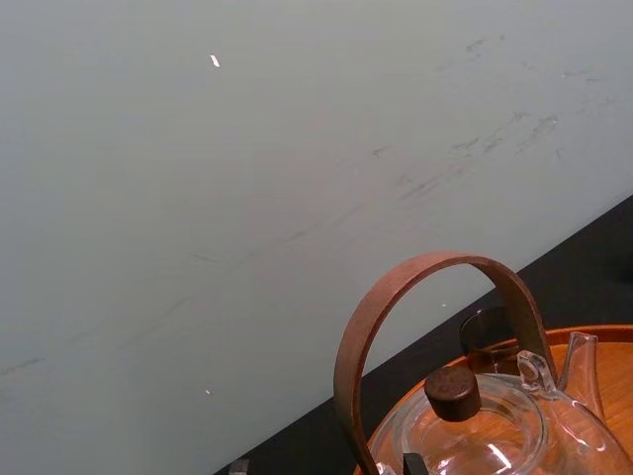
Q1. please estimate depth for the spot at pixel x=398, y=361
(A) 751 mm
(B) 424 mm
A1. B

Q2. please estimate depth for the spot at pixel x=318, y=46
(A) 1188 mm
(B) 356 mm
(C) 2171 mm
(D) 650 mm
A2. B

Q3. please estimate depth for the spot at pixel x=276, y=325
(A) 397 mm
(B) 1477 mm
(C) 766 mm
A3. A

Q4. please estimate depth for the spot at pixel x=582, y=85
(A) 719 mm
(B) 1126 mm
(C) 459 mm
A4. C

Q5. please estimate depth for the spot at pixel x=204, y=396
(A) 390 mm
(B) 661 mm
(C) 231 mm
A5. A

Q6. please estimate depth for the spot at pixel x=102, y=47
(A) 147 mm
(B) 309 mm
A6. B

Q7. How far away from the viewer does the spot at pixel x=429, y=229 sit?
(A) 211 mm
(B) 430 mm
(C) 613 mm
(D) 301 mm
A7. B

